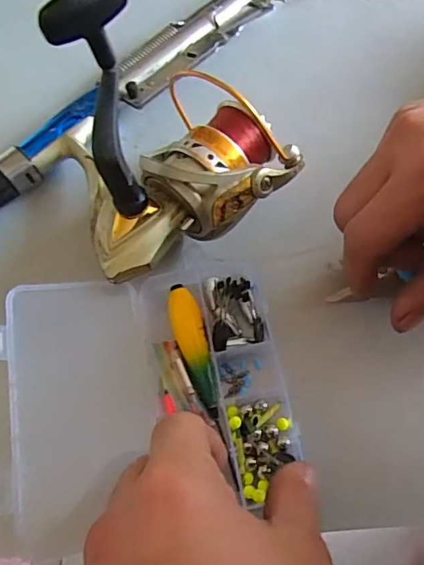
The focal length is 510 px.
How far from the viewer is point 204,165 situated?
0.264 meters

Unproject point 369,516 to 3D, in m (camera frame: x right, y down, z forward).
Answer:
(0.077, 0.114, 0.247)

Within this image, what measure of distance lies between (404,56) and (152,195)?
0.210 meters

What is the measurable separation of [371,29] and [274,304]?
0.732ft

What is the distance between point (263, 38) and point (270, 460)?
0.275 metres

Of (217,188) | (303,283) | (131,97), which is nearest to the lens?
(217,188)

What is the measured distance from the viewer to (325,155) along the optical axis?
32.8 centimetres

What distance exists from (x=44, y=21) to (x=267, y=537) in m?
0.217

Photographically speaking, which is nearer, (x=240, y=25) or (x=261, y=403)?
(x=261, y=403)

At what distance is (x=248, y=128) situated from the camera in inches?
10.93

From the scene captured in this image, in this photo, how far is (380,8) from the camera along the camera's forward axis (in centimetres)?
36.5

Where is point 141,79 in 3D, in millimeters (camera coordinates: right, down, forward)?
(-46, -135, 333)

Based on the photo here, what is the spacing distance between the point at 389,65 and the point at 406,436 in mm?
245

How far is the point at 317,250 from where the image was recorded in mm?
303

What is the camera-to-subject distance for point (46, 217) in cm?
31.7

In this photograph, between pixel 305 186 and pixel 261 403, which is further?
pixel 305 186

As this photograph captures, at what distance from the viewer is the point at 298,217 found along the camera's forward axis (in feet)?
1.014

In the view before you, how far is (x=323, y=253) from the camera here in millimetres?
302

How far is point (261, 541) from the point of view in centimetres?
15.1

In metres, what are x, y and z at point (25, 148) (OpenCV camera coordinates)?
(-0.112, -0.082, 0.313)

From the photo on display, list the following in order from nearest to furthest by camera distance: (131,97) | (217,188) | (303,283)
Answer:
(217,188)
(303,283)
(131,97)

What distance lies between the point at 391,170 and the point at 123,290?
15.0 centimetres
